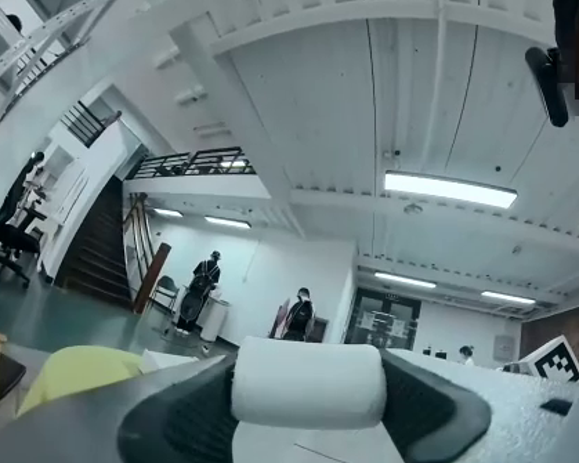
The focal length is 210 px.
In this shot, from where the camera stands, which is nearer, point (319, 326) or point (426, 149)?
point (426, 149)

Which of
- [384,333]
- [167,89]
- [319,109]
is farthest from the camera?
[167,89]

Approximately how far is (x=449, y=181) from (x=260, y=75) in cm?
192.5

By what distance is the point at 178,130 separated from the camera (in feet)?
23.928

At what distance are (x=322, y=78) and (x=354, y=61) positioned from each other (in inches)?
12.31

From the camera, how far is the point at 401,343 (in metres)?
4.715

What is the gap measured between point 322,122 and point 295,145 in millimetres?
499

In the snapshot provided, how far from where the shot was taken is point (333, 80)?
5.123 ft

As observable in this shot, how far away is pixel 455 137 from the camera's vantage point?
1477 mm

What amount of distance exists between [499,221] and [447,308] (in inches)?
156.60

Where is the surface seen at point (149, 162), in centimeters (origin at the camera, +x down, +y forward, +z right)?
(-228.4, 605.0, -450.2)

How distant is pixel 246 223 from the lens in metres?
4.038

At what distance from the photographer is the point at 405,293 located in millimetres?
4920

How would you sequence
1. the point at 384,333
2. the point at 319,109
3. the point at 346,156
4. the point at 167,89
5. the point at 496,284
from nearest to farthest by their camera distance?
1. the point at 319,109
2. the point at 346,156
3. the point at 496,284
4. the point at 384,333
5. the point at 167,89

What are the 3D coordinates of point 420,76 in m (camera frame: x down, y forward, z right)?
(-1.199, 1.225, 0.957)

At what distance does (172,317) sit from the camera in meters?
3.887

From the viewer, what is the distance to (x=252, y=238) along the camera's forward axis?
4568mm

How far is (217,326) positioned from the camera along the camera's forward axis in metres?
3.441

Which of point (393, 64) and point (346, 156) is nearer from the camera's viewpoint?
point (393, 64)

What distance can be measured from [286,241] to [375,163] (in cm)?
250.2

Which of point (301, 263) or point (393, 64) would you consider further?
point (301, 263)

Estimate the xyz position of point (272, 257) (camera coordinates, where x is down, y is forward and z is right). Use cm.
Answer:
(52.4, 415.9, -33.6)

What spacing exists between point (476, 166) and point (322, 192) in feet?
6.234
